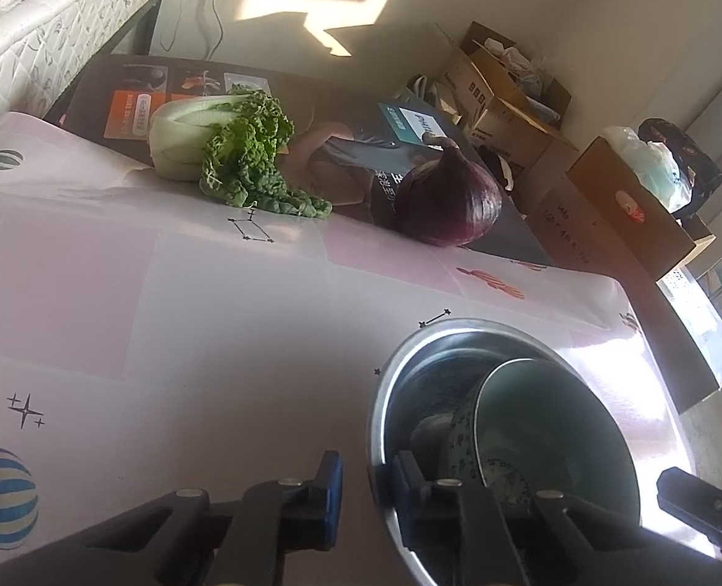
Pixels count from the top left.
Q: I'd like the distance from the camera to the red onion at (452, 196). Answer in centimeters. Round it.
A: 40 cm
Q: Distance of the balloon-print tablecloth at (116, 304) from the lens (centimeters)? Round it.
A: 21 cm
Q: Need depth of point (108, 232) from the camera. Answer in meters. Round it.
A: 0.24 m
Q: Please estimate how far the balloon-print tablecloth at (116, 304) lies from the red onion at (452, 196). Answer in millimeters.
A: 293 mm
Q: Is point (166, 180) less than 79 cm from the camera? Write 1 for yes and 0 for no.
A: 1
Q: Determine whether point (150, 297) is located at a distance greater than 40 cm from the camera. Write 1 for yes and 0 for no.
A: 0
